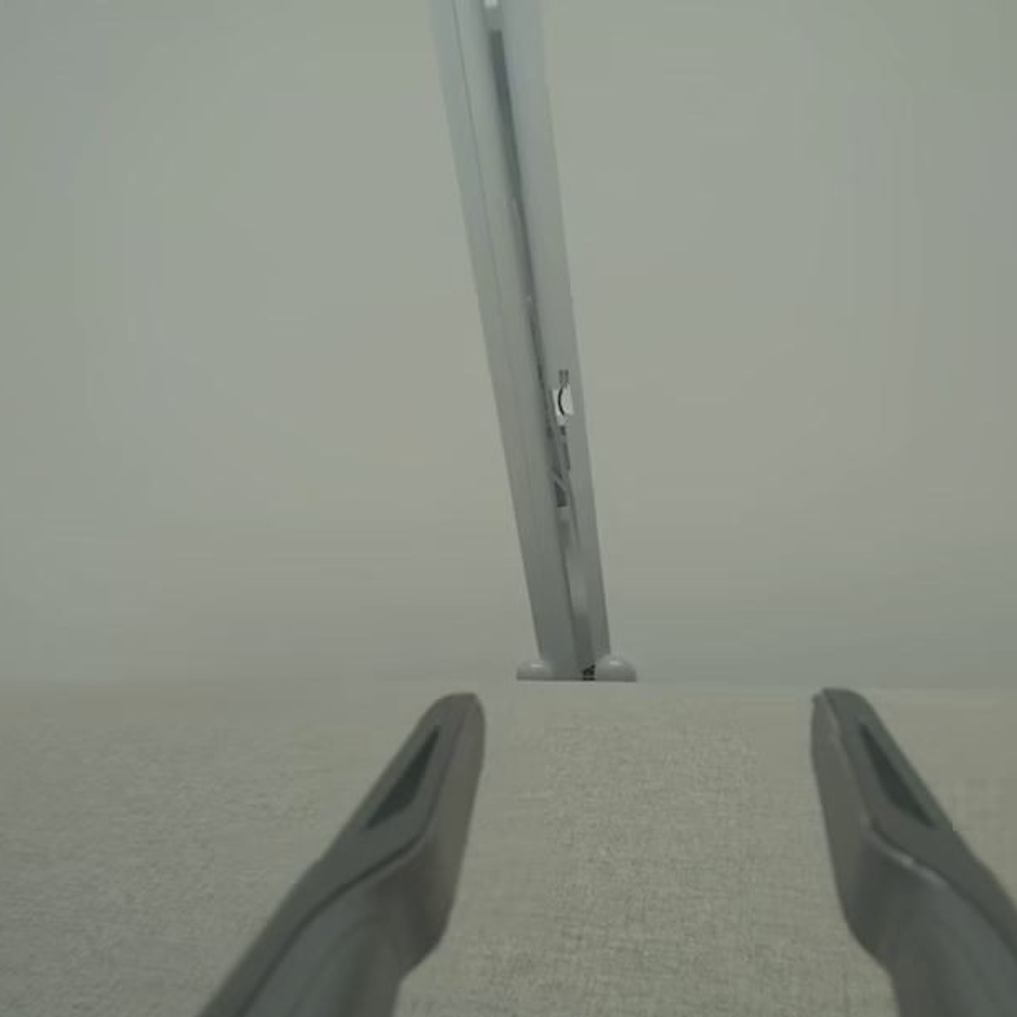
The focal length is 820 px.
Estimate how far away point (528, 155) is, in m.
0.616
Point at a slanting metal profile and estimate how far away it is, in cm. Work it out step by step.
Position in the image: (523, 215)
Edges: (484, 339), (574, 327)
Apparent size = sqrt((574 - 484)**2 + (339 - 327)**2) = 91 px
Actual size ~ 7.5 cm
Depth = focal length * actual size / apparent size = 820 * 7.5 / 91 = 67.6 cm
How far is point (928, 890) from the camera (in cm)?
7.5
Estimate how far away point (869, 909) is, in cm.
8.3
